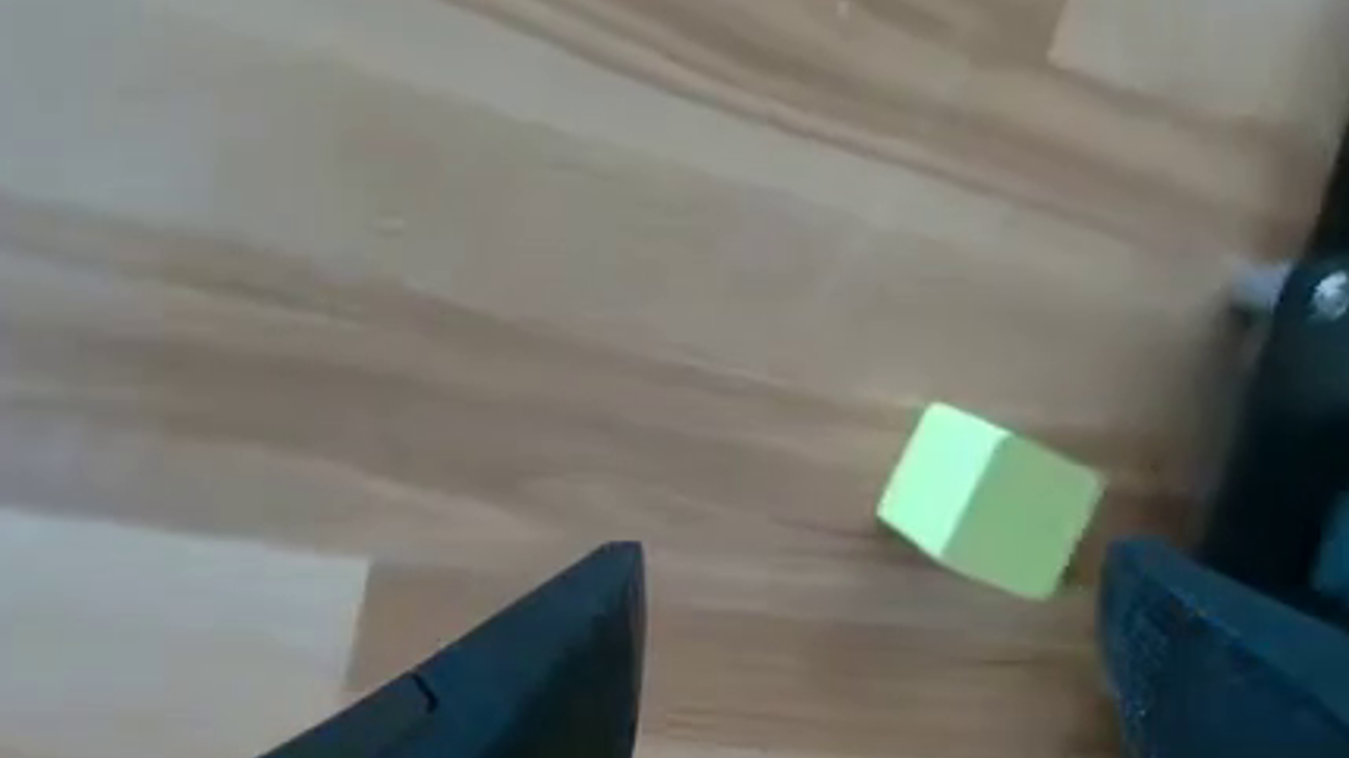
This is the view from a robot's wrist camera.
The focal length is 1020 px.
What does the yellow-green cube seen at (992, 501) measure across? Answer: around 30mm
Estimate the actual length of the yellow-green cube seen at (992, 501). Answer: around 42mm
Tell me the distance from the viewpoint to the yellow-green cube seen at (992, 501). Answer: around 207mm
